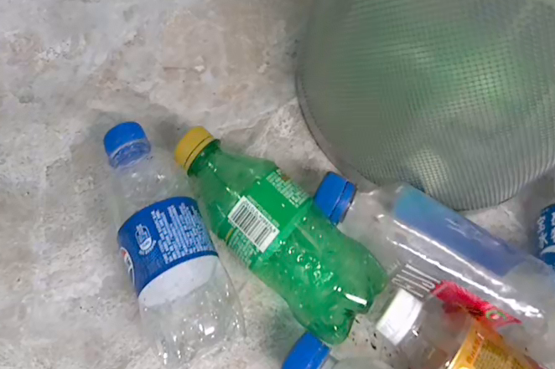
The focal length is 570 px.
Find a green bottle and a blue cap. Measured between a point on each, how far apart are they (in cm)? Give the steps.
Green bottle: at (320, 270), depth ≈ 34.7 cm
Blue cap: at (303, 361), depth ≈ 33.3 cm
Offset across the image ≈ 4.8 cm
Depth offset = 34.7 − 33.3 = 1.4 cm
Distance = √(offset across the image² + depth offset²) = √(4.8² + 1.4²) = 5.0 cm
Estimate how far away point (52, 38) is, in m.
0.47
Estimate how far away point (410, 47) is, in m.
0.31
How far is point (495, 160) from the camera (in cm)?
35.8
